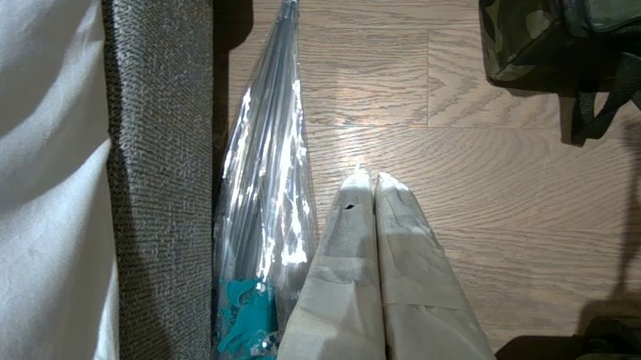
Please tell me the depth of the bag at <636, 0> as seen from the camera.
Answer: About 16.7 in
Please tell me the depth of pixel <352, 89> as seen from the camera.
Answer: About 23.8 in
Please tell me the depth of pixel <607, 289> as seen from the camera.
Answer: About 22.4 in
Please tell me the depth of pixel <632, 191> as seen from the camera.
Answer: About 22.8 in
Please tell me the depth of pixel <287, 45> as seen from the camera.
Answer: About 23.3 in
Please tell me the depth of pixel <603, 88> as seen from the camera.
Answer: About 22.6 in
